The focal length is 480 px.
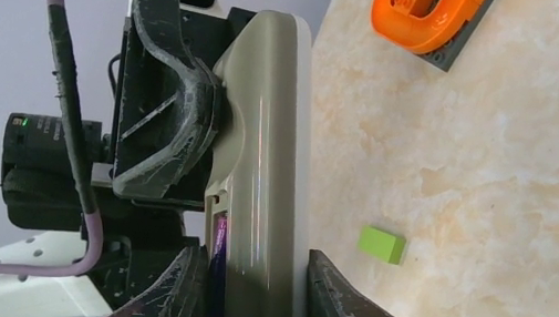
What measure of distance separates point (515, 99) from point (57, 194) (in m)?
0.350

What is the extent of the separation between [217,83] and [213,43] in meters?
0.098

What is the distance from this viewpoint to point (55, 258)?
1.086ft

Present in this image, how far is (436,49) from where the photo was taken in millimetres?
477

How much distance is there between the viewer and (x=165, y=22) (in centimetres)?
21.9

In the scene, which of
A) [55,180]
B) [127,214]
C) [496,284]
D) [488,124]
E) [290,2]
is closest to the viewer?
[55,180]

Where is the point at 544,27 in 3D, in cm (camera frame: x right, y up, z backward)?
(21.2, 10.5, -39.3)

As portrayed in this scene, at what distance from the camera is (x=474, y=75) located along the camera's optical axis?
1.439 ft

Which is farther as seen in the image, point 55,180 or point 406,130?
point 406,130

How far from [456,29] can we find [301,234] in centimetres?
38.6

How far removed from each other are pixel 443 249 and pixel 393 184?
9.6cm

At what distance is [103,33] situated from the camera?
2.133 ft

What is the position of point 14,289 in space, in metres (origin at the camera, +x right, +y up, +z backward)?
(-0.181, -0.090, -0.317)

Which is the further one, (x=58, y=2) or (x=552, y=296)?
(x=552, y=296)

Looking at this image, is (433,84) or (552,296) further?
(433,84)

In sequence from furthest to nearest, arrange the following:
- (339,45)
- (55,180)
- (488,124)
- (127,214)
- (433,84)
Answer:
(339,45) → (433,84) → (488,124) → (127,214) → (55,180)

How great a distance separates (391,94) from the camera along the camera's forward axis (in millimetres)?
530

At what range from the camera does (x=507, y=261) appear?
35.6 centimetres

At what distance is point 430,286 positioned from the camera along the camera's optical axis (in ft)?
1.339

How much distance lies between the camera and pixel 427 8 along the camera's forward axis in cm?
49.2

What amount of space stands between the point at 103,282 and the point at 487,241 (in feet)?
0.954

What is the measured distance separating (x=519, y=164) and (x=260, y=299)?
1.034 ft

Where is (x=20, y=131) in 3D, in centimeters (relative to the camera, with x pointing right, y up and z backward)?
(-14.6, 1.5, -26.8)
